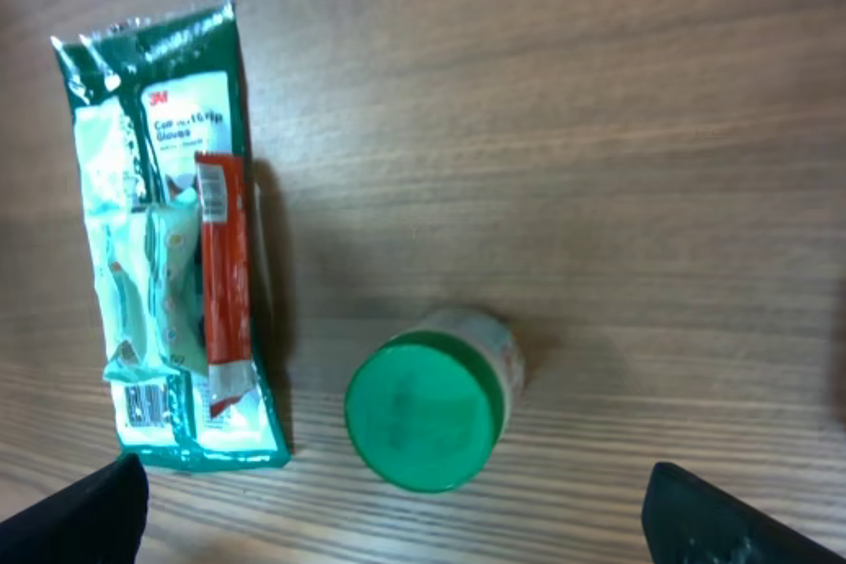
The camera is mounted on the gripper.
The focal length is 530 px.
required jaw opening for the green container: 6 cm.
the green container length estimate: 9 cm.
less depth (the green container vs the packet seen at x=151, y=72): The green container.
